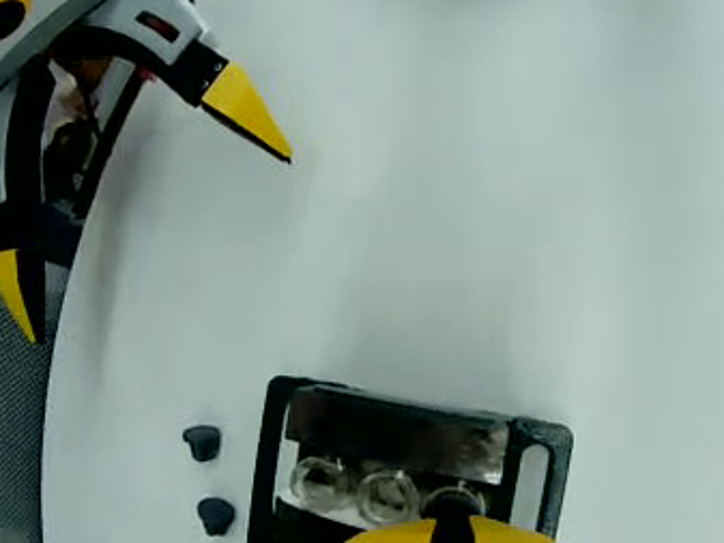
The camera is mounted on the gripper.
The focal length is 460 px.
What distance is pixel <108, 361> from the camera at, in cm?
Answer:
24.2 centimeters
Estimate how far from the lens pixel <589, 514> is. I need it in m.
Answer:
0.156 meters
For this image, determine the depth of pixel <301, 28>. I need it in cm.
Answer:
27.9 centimeters
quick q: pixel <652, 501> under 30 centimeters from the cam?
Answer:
yes
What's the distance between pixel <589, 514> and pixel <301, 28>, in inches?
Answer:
12.9 inches
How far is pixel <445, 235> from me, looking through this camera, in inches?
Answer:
8.2 inches
